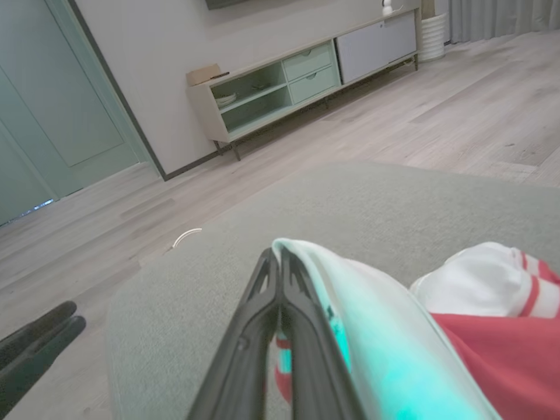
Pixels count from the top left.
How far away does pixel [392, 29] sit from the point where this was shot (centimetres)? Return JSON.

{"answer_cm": 236}

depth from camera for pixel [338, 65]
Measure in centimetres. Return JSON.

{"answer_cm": 218}

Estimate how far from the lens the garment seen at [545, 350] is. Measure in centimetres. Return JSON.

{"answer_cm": 12}

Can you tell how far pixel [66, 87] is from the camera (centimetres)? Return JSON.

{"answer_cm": 233}

